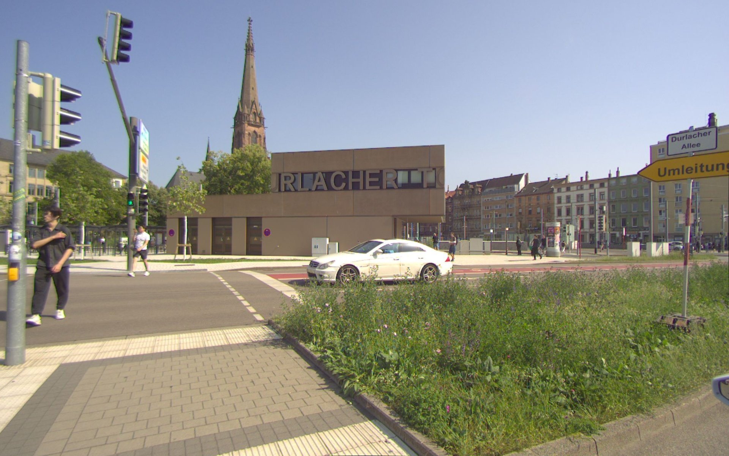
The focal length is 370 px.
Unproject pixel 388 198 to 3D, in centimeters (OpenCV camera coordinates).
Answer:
(153, -218, 2630)

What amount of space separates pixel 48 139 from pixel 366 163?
907 inches

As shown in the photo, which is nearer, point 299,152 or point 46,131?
point 46,131

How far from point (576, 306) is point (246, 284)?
8118 mm

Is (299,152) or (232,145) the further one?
(232,145)

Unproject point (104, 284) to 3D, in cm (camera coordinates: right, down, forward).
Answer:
(-692, 135, 987)

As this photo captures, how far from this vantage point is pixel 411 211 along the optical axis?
26038 mm

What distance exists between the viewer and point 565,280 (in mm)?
7887

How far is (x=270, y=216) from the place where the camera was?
28.3 meters

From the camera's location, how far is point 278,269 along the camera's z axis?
1516 centimetres

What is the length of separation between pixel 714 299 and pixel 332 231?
21754mm

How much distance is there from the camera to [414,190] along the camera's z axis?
2604 cm

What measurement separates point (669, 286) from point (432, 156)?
59.0ft

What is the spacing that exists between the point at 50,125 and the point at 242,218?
25122 mm

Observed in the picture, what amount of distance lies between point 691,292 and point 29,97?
1302 centimetres

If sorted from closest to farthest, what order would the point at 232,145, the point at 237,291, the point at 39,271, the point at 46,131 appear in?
the point at 46,131 → the point at 39,271 → the point at 237,291 → the point at 232,145

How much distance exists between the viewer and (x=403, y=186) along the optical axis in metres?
26.2

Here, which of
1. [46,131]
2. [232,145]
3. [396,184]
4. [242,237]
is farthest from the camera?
[232,145]

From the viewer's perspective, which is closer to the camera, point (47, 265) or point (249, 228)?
point (47, 265)

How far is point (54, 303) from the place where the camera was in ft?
21.2

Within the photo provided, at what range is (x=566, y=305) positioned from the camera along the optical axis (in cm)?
585

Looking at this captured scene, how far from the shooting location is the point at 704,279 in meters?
9.66

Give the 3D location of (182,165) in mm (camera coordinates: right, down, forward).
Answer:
(-10670, -3617, 21593)
